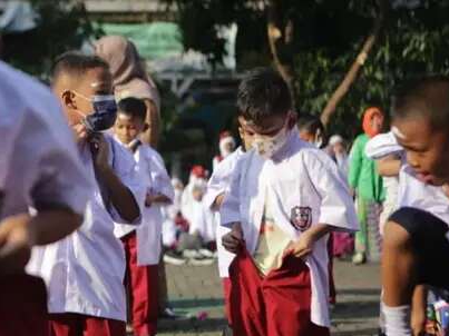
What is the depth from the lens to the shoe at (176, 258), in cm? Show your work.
Edge pixels: (162, 257), (187, 261)
Real span across the line of sight ≈ 38.3 cm
Span in the image = √((187 − 162)² + (261 − 257)²) = 25 px
Focal length ≈ 1220 px
Distance = focal length × real span ÷ span in the image = 1220 × 38.3 ÷ 25 = 1869.0 cm
